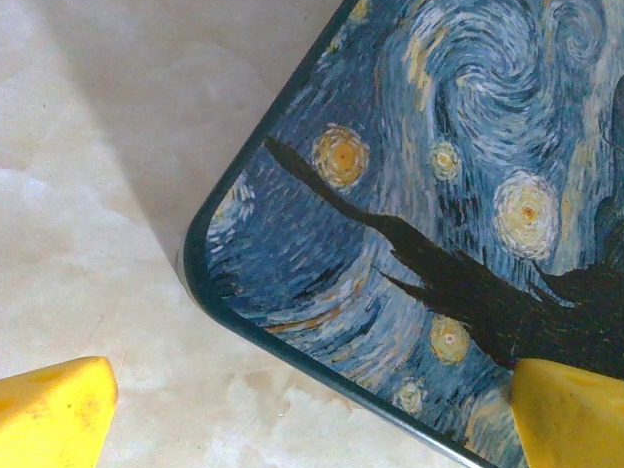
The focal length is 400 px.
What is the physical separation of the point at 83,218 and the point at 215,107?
6.1cm

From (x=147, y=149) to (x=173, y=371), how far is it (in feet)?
0.256

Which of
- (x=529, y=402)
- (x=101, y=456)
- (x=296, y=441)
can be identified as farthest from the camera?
(x=296, y=441)

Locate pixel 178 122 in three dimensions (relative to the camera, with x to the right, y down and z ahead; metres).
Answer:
(-0.049, -0.041, 0.143)

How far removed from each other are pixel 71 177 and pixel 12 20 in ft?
0.176

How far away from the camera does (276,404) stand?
5.76 inches

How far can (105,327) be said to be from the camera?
0.128 metres

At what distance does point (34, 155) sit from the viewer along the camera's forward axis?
0.408 feet

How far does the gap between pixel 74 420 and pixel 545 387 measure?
97 millimetres

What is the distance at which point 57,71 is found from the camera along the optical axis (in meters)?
0.129

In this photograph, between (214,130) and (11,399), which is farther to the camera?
(214,130)

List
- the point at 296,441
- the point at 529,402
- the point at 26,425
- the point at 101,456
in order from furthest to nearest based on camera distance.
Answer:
the point at 296,441, the point at 101,456, the point at 529,402, the point at 26,425

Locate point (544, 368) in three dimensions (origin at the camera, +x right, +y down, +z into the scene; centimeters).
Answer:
(5.0, 2.9, 8.4)

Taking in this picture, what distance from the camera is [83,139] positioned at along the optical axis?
0.130 meters

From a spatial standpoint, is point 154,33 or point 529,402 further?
point 154,33

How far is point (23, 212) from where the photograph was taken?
0.400 feet

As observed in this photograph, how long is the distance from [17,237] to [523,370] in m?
0.147

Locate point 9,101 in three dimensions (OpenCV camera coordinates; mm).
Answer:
(-97, -42, 123)

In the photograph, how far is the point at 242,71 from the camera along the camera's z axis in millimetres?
154

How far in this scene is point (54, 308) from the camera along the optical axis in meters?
0.123

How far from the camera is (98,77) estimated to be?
0.439 feet

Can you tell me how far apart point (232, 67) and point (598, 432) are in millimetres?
153

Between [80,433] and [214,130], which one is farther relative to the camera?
[214,130]
